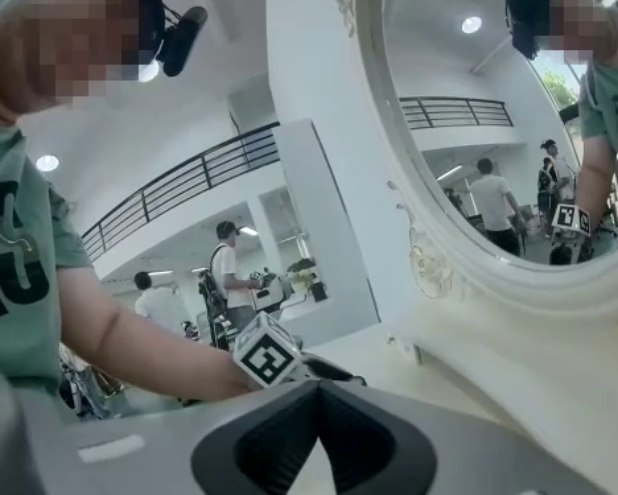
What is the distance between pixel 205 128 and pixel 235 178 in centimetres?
139.3

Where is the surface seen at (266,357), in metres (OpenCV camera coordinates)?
(-0.055, 0.133, 0.219)

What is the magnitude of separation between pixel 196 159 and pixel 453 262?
4.199 m

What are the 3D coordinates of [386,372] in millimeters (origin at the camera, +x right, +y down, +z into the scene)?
(172, 275, 368)

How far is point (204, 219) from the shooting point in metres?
3.255

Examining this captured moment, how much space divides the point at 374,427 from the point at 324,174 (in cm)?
120.8

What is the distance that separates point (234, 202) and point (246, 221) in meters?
0.621

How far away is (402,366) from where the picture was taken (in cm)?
36.7

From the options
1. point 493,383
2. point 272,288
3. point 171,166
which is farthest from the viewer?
point 171,166

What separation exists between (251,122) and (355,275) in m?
3.730

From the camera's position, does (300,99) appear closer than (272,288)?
Yes

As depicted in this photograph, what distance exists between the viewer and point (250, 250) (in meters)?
4.362

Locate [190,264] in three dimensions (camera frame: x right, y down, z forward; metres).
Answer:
(-3.031, 0.365, 4.733)

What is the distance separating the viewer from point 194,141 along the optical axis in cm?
342.7

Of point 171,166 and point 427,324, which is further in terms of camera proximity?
point 171,166

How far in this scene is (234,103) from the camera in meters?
3.485

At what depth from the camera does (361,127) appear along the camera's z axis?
54.1 cm

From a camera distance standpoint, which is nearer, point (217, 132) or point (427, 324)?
point (427, 324)

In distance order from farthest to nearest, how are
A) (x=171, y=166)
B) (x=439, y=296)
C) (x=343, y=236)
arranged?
(x=171, y=166) → (x=343, y=236) → (x=439, y=296)

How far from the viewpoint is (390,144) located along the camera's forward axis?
401 millimetres

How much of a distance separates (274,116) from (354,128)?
368.5cm

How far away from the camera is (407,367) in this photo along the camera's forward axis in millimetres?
354

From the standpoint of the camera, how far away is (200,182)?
3.357 metres
